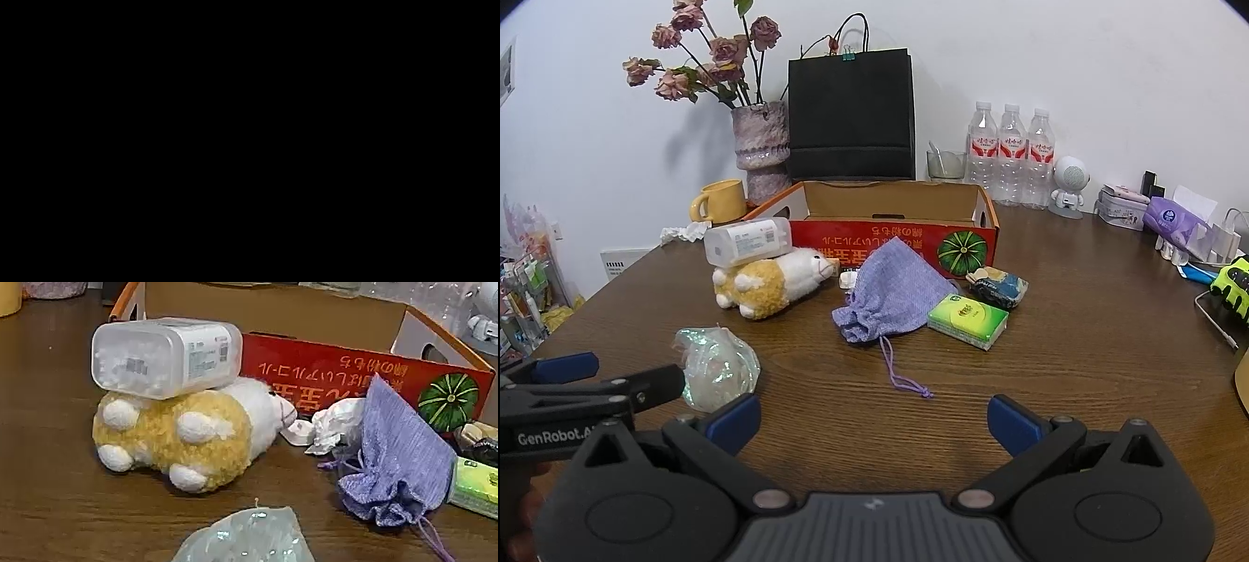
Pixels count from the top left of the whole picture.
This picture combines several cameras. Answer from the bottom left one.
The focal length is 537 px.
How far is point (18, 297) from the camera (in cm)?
61.8
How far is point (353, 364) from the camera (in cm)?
41.9
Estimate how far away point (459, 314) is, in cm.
78.3
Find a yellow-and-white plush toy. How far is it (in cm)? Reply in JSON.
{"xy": [182, 431], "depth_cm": 30.8}
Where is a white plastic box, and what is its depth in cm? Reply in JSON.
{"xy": [167, 359], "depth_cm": 29.9}
